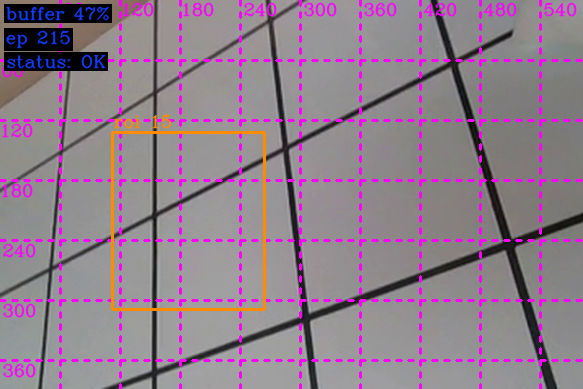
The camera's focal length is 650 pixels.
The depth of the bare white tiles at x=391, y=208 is 11.8 inches.
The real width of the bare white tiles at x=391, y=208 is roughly 3.6 inches.
